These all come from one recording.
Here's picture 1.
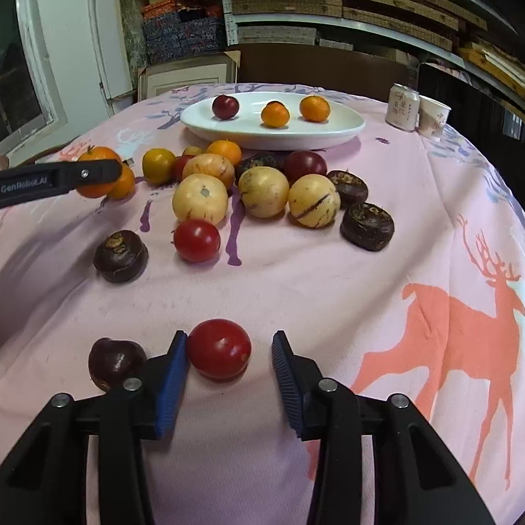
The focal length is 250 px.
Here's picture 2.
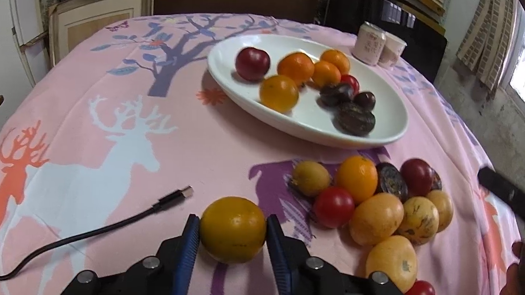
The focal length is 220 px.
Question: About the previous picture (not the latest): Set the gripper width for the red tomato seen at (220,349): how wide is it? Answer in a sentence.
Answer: I'd estimate 2.9 cm.

